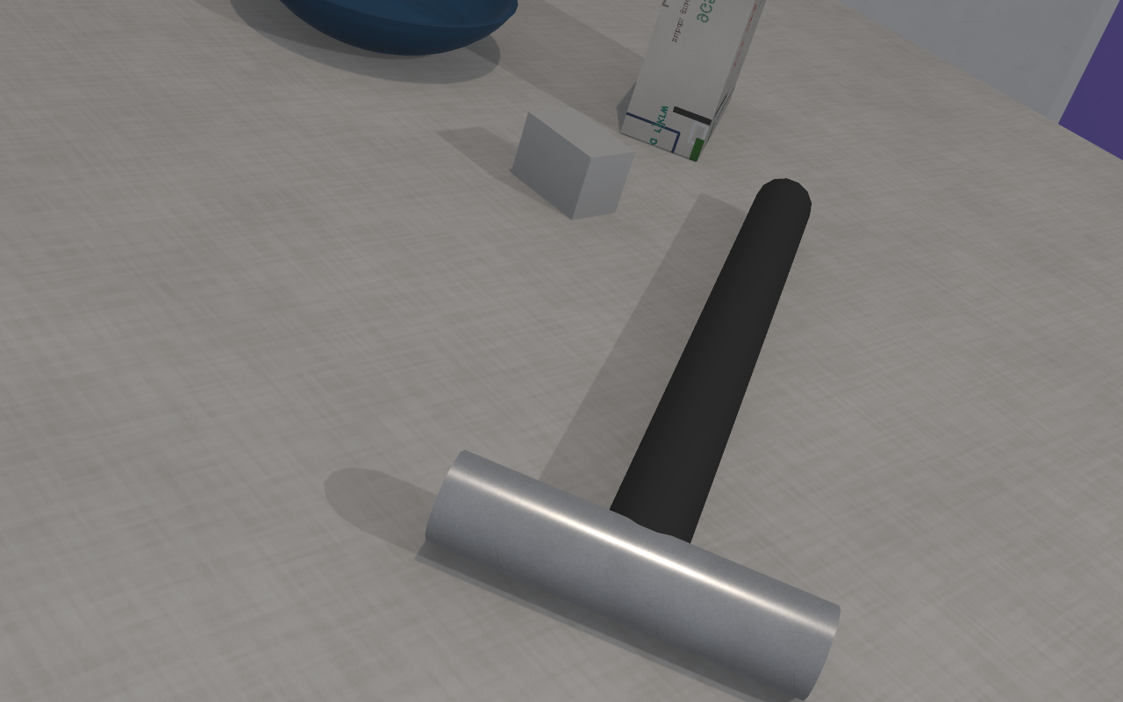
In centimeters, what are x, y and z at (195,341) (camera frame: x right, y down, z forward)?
(-11.4, -0.3, 44.2)

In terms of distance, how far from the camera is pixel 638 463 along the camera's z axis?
41.7 centimetres

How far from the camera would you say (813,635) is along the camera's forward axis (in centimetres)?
36.8

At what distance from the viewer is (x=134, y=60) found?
59.8 centimetres

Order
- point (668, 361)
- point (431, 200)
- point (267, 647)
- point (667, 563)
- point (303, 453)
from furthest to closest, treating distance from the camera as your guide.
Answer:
point (431, 200), point (668, 361), point (303, 453), point (667, 563), point (267, 647)

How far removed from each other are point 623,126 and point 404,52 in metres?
0.11

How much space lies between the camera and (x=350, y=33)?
647mm

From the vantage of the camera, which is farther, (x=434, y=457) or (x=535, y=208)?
(x=535, y=208)

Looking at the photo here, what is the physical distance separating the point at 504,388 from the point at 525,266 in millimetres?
86

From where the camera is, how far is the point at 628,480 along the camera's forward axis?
16.14 inches

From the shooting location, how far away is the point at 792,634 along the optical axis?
36.8 cm

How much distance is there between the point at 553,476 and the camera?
17.13 inches

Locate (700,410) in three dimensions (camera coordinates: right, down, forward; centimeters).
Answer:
(4.3, 1.8, 44.1)

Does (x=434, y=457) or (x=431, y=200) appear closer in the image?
(x=434, y=457)

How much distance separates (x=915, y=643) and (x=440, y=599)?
0.468ft

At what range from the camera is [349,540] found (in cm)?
38.6

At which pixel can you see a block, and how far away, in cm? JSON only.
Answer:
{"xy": [572, 162], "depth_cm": 57.9}

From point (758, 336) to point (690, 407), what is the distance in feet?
0.23
